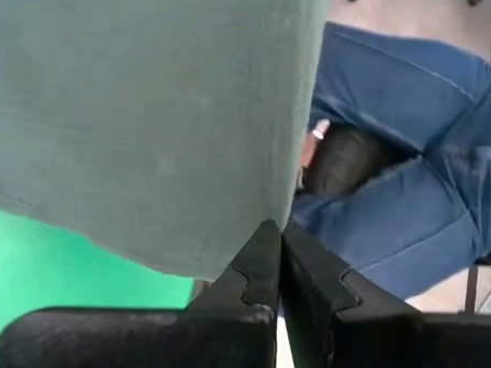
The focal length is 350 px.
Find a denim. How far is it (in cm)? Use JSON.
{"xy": [476, 199], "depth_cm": 56.6}
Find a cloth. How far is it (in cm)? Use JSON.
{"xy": [97, 97], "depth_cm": 24.2}
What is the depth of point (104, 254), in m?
0.29
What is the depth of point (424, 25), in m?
1.76
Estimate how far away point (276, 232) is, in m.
0.10
